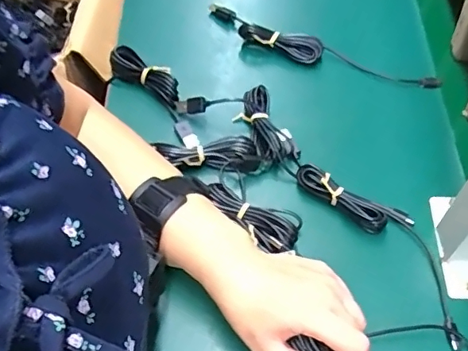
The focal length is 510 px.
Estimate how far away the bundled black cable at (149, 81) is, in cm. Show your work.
Opposite edges: (111, 52), (179, 101)
Actual size ~ 8.4 cm
Size in pixels = sqrt((179 - 111)**2 + (101 - 52)**2) = 84 px
Distance from the camera = focal length * actual size / size in pixels = 510 * 8.4 / 84 = 51.0 cm
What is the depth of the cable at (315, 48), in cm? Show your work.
Opposite edges: (209, 11), (438, 88)
Actual size ~ 26.5 cm
Size in pixels = sqrt((438 - 209)**2 + (88 - 11)**2) = 242 px
Distance from the camera = focal length * actual size / size in pixels = 510 * 26.5 / 242 = 55.8 cm
